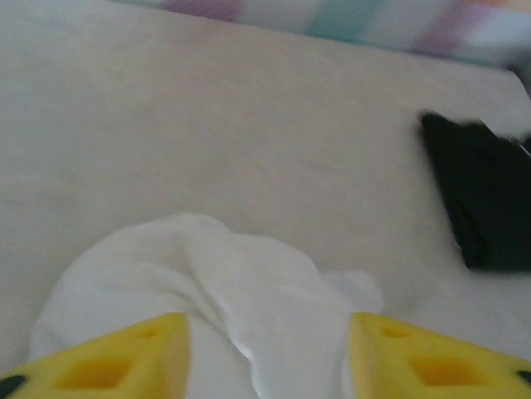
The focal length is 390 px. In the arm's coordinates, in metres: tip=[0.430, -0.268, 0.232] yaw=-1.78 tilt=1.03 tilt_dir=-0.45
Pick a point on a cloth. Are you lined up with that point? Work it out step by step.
Cloth: at (267, 319)
Spot straight below the gripper: (150, 385)
Error right in the picture ≈ 0.078 m
Error up in the picture ≈ 0.045 m
Picture right, in the arm's axes = (cos(yaw), sin(yaw)) = (cos(-1.78), sin(-1.78)) = (-0.208, -0.978)
Picture up, in the arm's axes = (-sin(yaw), cos(yaw)) = (0.978, -0.208)
Move = error right × picture right + error up × picture up = 0.078 × (-0.208, -0.978) + 0.045 × (0.978, -0.208) = (0.028, -0.086) m
Target = tip + move = (0.430, -0.268) + (0.028, -0.086) = (0.458, -0.354) m
Distance to move = √(0.028² + (-0.086)²) = 0.090 m
Lined up (within 0.02 m)? 0.090 ≥ 0.02, so no
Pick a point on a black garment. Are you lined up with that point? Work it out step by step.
Black garment: at (515, 197)
Spot straight below the gripper: (150, 385)
Error right in the picture ≈ 0.343 m
Error up in the picture ≈ 0.179 m
Picture right, in the arm's axes = (cos(yaw), sin(yaw)) = (cos(-1.78), sin(-1.78)) = (-0.208, -0.978)
Picture up, in the arm's axes = (-sin(yaw), cos(yaw)) = (0.978, -0.208)
Move = error right × picture right + error up × picture up = 0.343 × (-0.208, -0.978) + 0.179 × (0.978, -0.208) = (0.104, -0.373) m
Target = tip + move = (0.430, -0.268) + (0.104, -0.373) = (0.534, -0.641) m
Distance to move = √(0.104² + (-0.373)²) = 0.387 m
Lined up (within 0.02 m)? 0.387 ≥ 0.02, so no
